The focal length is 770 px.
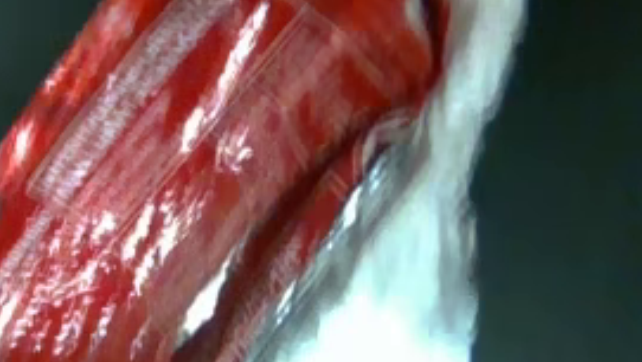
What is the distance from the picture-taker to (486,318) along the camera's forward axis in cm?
15.1

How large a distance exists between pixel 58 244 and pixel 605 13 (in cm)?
9.8

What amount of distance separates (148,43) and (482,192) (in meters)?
0.071

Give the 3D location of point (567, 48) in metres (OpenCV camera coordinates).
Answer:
(0.040, -0.023, 0.140)

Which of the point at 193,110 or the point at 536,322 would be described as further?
the point at 536,322

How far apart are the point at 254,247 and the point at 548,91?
0.218 feet

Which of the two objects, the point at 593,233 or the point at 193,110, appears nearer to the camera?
the point at 193,110

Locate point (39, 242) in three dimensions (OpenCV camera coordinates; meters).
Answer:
(-0.037, 0.008, 0.098)

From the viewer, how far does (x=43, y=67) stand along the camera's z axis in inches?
5.22

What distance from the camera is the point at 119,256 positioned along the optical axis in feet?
0.322

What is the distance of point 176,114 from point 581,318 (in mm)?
91

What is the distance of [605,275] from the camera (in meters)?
0.151

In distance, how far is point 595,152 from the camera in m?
0.145

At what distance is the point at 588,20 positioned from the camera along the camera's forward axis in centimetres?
13.9

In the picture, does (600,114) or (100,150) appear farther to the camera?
(600,114)

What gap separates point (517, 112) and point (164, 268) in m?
0.073

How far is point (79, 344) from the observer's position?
0.322 feet

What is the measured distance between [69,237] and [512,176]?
3.19 inches

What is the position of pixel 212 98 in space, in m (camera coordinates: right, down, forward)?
(-0.014, -0.011, 0.099)

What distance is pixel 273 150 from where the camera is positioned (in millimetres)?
99

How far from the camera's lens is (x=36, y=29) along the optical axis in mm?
131
